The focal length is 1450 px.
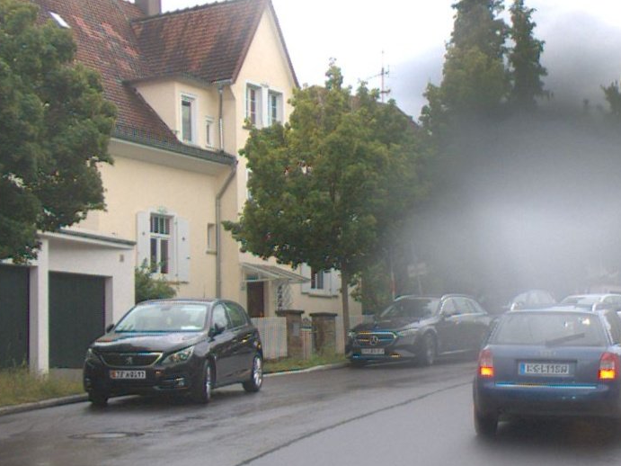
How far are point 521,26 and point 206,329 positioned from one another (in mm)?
33132

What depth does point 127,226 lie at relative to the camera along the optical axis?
37.3 meters

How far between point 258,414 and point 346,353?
49.1 feet

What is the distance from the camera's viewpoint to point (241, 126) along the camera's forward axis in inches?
1604

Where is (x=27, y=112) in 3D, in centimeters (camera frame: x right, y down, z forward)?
(-380, -155, 1986)

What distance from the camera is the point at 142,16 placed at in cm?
4595

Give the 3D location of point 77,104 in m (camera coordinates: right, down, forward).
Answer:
(-3.38, -1.78, 21.48)

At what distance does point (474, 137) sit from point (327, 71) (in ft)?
24.4

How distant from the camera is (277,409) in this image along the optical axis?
19557mm

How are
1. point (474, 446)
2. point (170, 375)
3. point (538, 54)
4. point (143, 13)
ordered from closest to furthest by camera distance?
point (474, 446) → point (170, 375) → point (143, 13) → point (538, 54)

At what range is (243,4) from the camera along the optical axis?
139 ft

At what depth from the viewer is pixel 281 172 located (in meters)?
33.6

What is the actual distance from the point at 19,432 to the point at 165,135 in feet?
74.1

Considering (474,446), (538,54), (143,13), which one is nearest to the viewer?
(474,446)

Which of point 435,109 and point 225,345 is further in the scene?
point 435,109

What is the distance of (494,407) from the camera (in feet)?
48.8

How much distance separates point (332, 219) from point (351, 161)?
1.37 metres

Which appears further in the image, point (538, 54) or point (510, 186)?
point (538, 54)

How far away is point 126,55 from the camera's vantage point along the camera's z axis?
42098 mm

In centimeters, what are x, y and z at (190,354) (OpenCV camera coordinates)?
(-169, 164, 2062)

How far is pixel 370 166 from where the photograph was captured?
1316 inches

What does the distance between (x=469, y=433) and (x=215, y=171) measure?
24.8 metres

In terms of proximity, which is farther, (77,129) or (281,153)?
(281,153)
